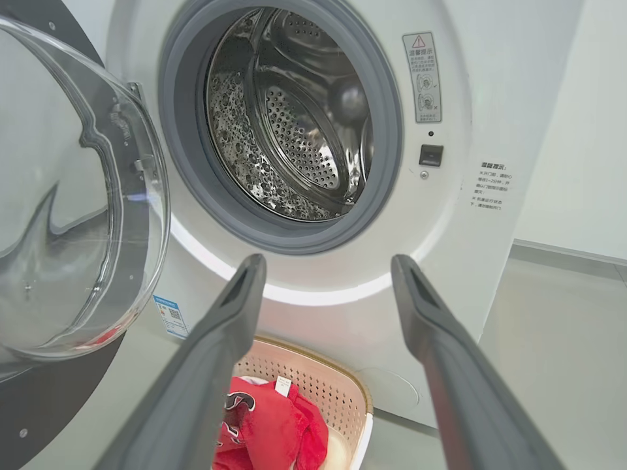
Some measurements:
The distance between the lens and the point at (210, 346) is 7.0 centimetres.
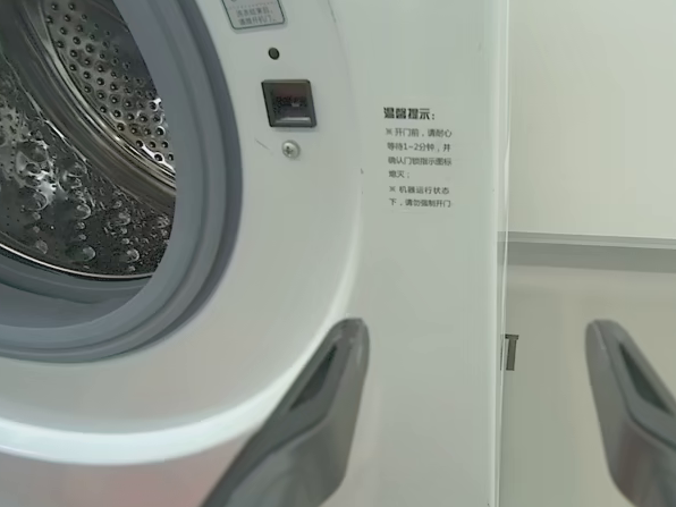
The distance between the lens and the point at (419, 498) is 34.1 centimetres.
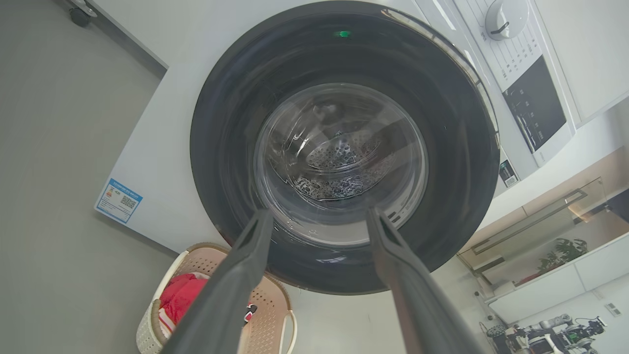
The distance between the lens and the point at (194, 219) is 46.8 centimetres.
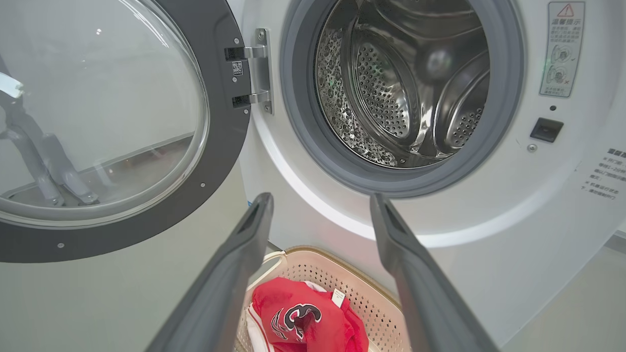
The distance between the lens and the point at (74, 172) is 26.0 centimetres.
